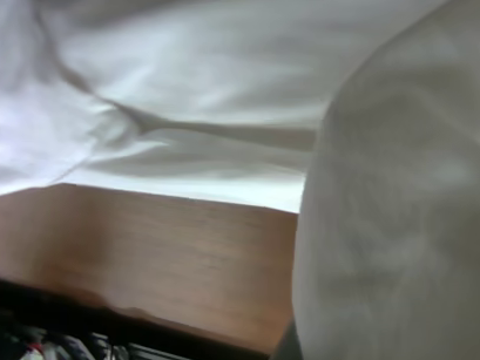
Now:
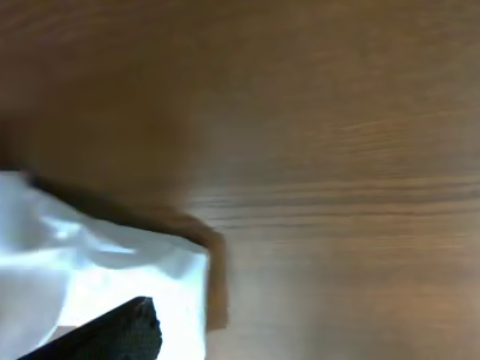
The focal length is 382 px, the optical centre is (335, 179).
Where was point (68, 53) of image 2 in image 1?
out of view
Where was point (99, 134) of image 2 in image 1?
out of view
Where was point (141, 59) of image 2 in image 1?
out of view
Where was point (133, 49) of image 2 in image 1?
out of view
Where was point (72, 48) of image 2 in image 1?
out of view
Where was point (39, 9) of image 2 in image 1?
out of view
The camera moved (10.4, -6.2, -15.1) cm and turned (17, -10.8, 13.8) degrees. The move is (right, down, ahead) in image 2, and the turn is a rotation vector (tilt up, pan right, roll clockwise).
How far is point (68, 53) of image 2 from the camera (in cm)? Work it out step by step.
Match in image 1: out of view, so can't triangulate
Estimated depth ~ 27.7 cm
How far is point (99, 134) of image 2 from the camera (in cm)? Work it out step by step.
Match in image 1: out of view, so can't triangulate
Estimated depth ~ 30.2 cm
